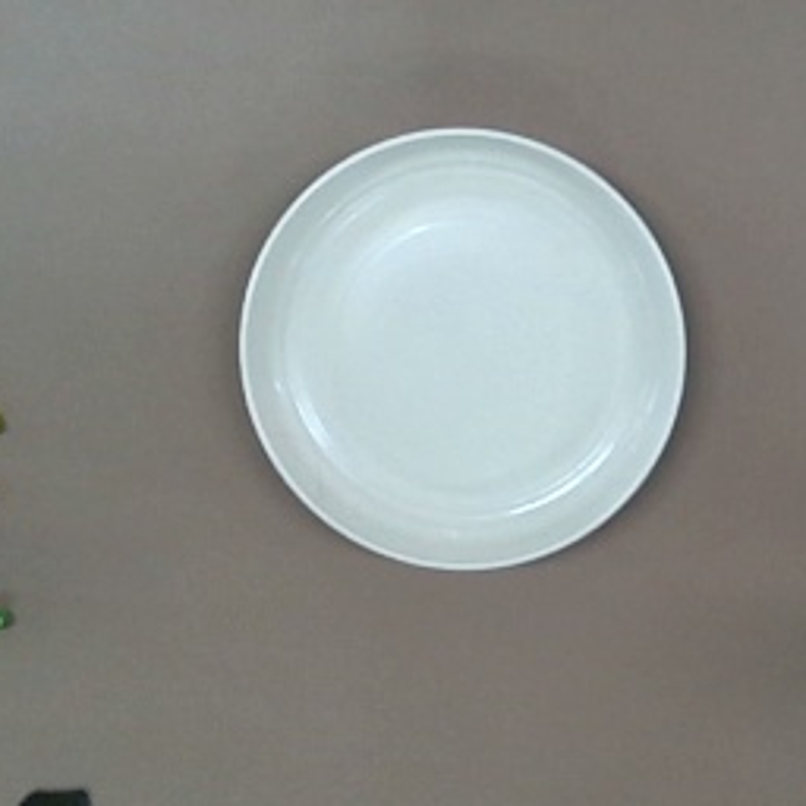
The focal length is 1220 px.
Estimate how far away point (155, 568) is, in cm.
58.8
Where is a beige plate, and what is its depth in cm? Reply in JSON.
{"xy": [464, 347], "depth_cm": 56.1}
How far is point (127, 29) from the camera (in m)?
0.547
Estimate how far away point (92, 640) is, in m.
0.595
